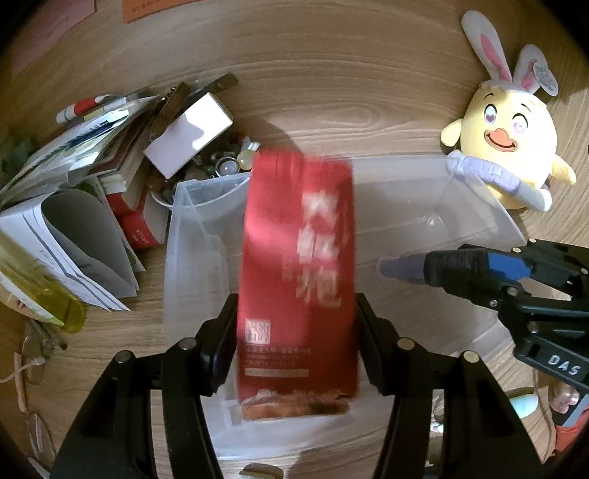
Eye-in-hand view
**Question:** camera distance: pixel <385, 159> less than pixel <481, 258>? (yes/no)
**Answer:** No

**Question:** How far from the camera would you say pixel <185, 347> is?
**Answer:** 72 mm

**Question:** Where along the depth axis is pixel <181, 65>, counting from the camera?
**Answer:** 159 mm

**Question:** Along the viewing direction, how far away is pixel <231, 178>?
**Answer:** 152 mm

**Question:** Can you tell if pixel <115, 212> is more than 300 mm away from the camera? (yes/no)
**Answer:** No

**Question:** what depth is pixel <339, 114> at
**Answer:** 245 mm

